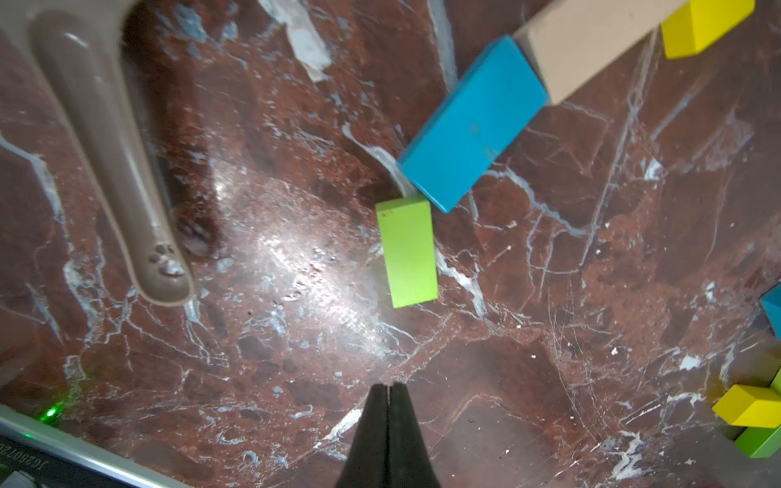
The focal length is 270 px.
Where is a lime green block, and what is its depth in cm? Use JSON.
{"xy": [405, 214], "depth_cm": 12.1}
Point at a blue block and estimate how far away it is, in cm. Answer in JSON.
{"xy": [497, 97], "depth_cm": 10.6}
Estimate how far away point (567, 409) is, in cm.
21.7
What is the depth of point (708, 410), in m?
0.248
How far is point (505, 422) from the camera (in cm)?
21.2
